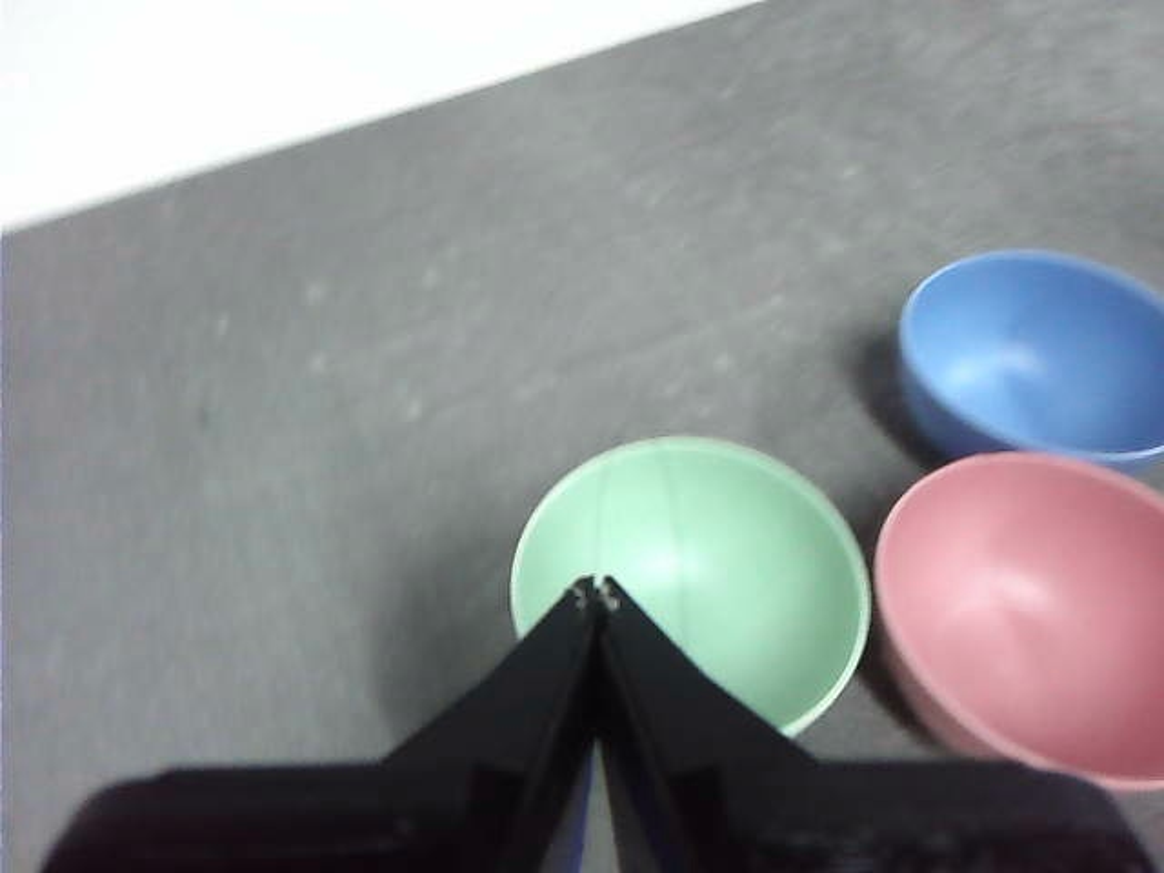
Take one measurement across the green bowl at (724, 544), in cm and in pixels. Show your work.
Physical span ≈ 15.0 cm
Edges: (539, 504), (865, 628)
Span in the image = sqrt((865 - 539)^2 + (628 - 504)^2) = 349 px
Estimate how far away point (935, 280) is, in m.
0.465
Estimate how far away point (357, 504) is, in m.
0.480
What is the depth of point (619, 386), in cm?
52.9
